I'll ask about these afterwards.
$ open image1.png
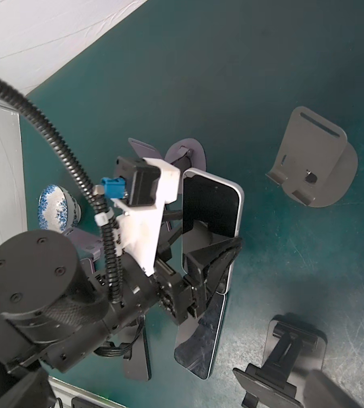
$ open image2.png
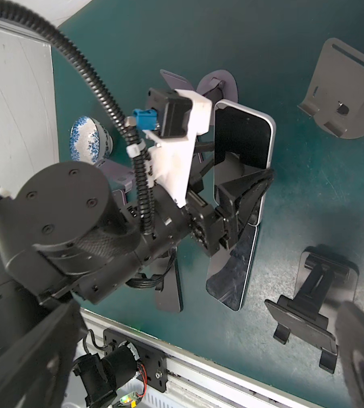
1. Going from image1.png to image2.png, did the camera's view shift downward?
yes
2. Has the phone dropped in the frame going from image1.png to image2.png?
no
